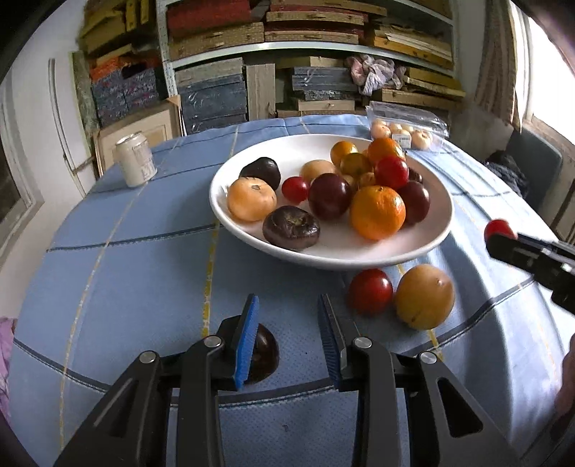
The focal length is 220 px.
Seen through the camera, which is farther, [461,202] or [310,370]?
[461,202]

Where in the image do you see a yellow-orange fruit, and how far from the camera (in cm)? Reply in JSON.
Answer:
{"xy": [424, 296], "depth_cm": 11.7}

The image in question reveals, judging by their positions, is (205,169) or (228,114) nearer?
(205,169)

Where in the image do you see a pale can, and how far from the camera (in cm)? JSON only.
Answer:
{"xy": [136, 160], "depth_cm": 28.4}

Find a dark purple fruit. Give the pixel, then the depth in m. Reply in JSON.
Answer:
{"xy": [266, 354], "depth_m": 0.110}

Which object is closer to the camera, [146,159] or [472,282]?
[472,282]

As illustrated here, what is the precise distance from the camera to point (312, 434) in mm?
91

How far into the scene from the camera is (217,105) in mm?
1052

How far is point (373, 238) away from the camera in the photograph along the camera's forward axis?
17.3 centimetres

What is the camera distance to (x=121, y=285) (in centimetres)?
16.8

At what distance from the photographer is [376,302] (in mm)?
129

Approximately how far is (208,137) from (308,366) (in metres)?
0.512

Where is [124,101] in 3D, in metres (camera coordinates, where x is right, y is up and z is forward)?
(-1.046, 0.915, 0.884)

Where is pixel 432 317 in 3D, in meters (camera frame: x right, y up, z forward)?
(0.092, -0.046, 0.113)

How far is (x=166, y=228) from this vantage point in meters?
0.224

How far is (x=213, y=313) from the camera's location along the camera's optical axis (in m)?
0.151

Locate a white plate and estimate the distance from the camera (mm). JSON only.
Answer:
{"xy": [323, 259], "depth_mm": 133}

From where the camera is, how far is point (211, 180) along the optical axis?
29.6cm

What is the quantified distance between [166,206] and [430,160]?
0.450m

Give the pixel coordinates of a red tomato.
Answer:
[498,228]

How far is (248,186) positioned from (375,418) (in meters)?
0.186

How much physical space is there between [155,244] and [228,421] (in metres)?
0.185
